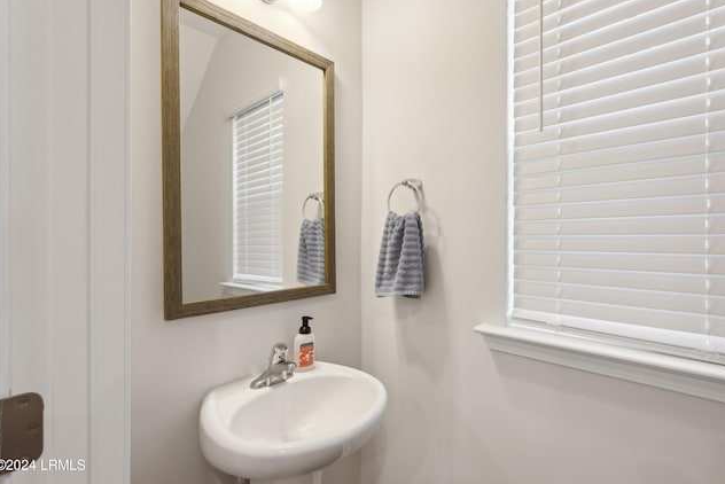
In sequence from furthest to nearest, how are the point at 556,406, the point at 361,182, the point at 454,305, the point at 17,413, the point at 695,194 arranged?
the point at 361,182
the point at 454,305
the point at 556,406
the point at 695,194
the point at 17,413

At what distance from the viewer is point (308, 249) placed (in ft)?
4.41

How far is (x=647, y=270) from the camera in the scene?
893 millimetres

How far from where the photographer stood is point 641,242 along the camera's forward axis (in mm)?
898

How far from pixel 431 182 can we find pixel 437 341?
58 cm

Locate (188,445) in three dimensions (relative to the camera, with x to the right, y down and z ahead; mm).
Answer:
(-502, 587, 1003)

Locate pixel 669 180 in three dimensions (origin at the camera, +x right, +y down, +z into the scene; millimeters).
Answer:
(753, -151, 859)

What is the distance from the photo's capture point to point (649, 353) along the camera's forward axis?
87 centimetres

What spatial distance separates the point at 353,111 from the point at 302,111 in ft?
0.85

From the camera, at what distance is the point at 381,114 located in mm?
1441

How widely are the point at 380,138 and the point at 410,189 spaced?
271 mm

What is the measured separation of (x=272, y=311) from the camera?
1213mm

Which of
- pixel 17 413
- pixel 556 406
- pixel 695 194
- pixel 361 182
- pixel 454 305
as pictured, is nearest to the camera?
pixel 17 413

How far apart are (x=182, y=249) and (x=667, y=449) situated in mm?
1349

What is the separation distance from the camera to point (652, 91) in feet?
2.89

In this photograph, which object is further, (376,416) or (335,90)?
(335,90)

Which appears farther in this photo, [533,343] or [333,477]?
[333,477]

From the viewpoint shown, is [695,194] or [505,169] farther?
[505,169]

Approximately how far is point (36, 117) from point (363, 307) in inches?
50.2

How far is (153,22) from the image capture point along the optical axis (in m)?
0.93

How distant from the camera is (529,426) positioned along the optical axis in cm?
106

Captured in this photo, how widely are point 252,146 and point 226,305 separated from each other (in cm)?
54

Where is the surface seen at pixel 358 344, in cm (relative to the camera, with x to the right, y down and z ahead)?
(-2, 45, 153)
